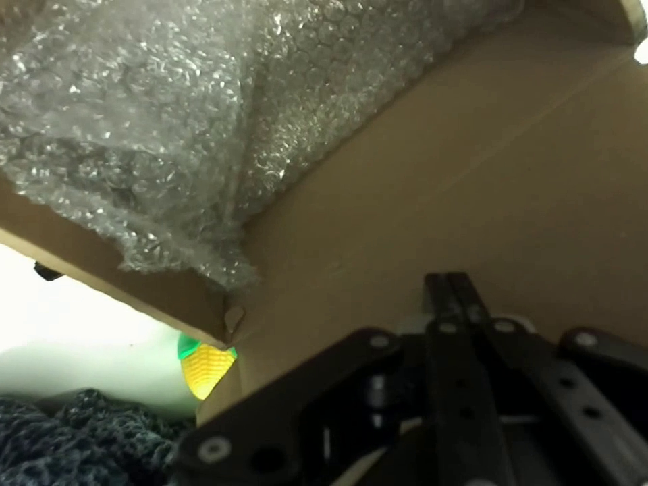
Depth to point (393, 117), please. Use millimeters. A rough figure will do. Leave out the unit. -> 257
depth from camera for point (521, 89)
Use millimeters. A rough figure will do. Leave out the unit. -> 204
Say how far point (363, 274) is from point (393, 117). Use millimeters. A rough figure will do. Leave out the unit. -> 92
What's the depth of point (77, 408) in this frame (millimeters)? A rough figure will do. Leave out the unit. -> 399
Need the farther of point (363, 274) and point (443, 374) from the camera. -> point (363, 274)
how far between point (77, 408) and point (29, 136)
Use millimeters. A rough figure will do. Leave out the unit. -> 277
